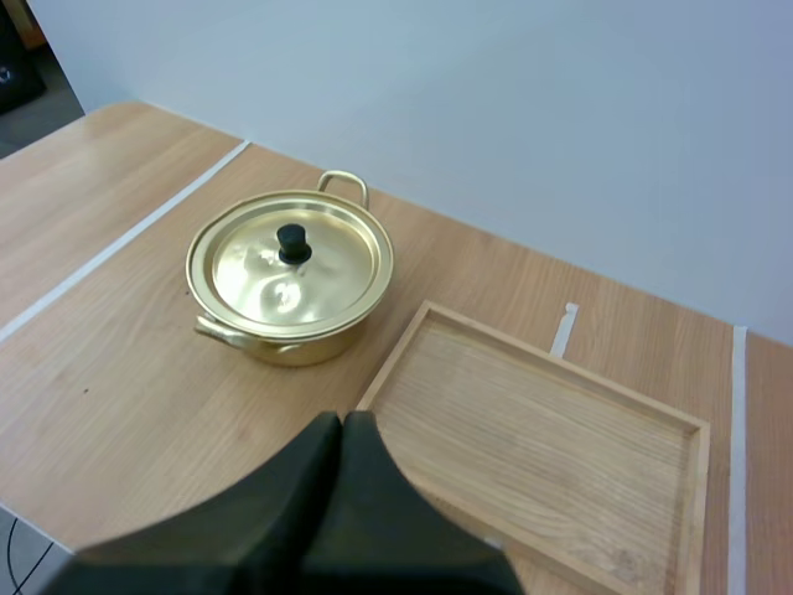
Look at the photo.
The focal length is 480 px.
depth to the pot: 384 millimetres
estimated depth of the shallow wooden tray: 379 millimetres
Euclidean distance the shallow wooden tray at (545, 448) to the lid at (262, 274): 265 millimetres
distance from camera to the wooden table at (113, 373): 399 millimetres
distance from camera to the lid: 386 millimetres
